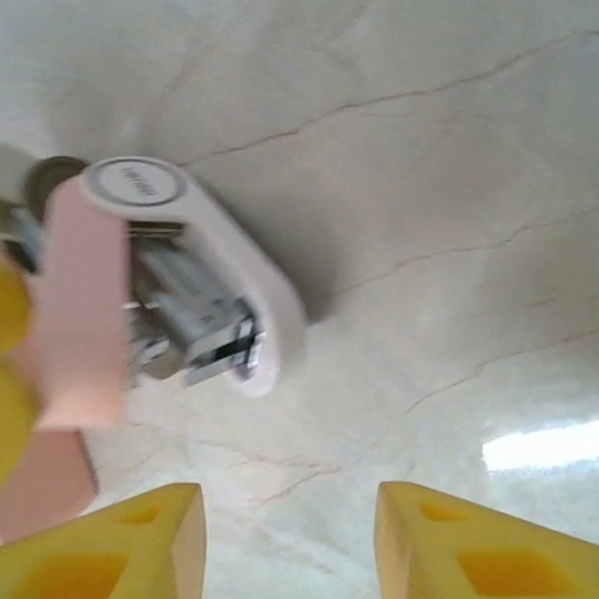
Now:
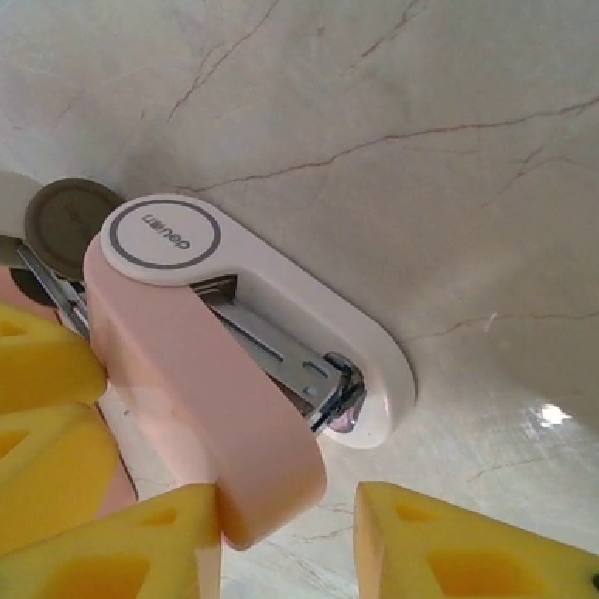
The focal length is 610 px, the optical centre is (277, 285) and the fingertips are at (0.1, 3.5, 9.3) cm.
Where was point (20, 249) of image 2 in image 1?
[12, 214]
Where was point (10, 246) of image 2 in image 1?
[2, 214]
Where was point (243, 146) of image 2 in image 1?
[223, 121]
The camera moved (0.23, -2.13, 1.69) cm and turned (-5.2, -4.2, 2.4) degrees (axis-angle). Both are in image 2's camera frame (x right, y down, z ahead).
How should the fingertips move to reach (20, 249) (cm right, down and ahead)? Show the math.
Same point in image 1: (12, 214)
Lens distortion: small
With the camera's turn undone = (12, 214) rotated by (5.2, 4.2, -2.4) degrees = (57, 170)
Disparity in y = 170 − 249 = -79 px
Pixels from centre = 170 − 285 = -115 px
Depth = (focal length × move down − pixels from centre × move ahead) / disparity = (610 × (-2.13) − (-115) × 1.69) / (-79) = (-1299.3 − (-194.35)) / (-79) = -1104.95 / (-79) = 14.0 cm
Right of the camera = (x − centre x) × depth / focal length = (20 − 277) × 14.0 / 610 = -5.9 cm
Down from the camera = (y − centre y) × depth / focal length = (249 − 285) × 14.0 / 610 = -0.8 cm
Offset = (right, down, depth) − fingertips = (-5.9, -0.8, 14.0) − (0.1, 3.5, 9.3) = (-6.0, -4.3, 4.7) cm
Would the fingertips close on that exact spot? no
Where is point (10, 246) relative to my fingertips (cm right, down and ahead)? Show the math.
Same point in image 1: (2, 214)
Lens distortion: small
With the camera's turn undone = (2, 214) rotated by (5.2, 4.2, -2.4) degrees = (47, 171)
Disparity in y = 171 − 246 = -75 px
Pixels from centre = 171 − 285 = -114 px
Depth = (focal length × move down − pixels from centre × move ahead) / disparity = (610 × (-2.13) − (-114) × 1.69) / (-75) = (-1299.3 − (-192.66)) / (-75) = -1106.64 / (-75) = 14.8 cm
Right of the camera = (x − centre x) × depth / focal length = (10 − 277) × 14.8 / 610 = -6.5 cm
Down from the camera = (y − centre y) × depth / focal length = (246 − 285) × 14.8 / 610 = -0.9 cm
Offset = (right, down, depth) − fingertips = (-6.5, -0.9, 14.8) − (0.1, 3.5, 9.3) = (-6.6, -4.4, 5.5) cm
Would the fingertips close on that exact spot? no
